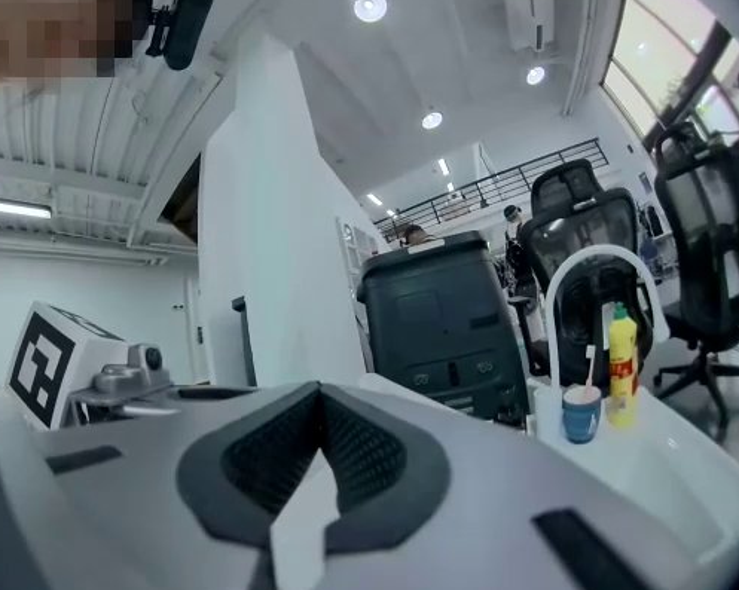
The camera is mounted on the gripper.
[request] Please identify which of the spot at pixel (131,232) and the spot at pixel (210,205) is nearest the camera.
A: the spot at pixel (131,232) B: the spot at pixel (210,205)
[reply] B
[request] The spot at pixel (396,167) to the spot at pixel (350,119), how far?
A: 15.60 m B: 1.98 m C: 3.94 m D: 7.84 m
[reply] B
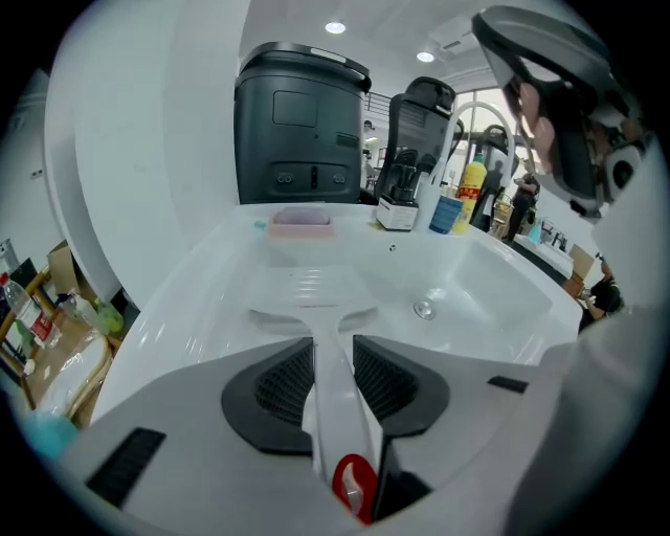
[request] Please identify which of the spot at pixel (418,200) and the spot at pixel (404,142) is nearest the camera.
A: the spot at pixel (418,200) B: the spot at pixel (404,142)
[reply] A
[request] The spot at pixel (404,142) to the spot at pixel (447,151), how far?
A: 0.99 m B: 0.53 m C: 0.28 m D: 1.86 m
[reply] B
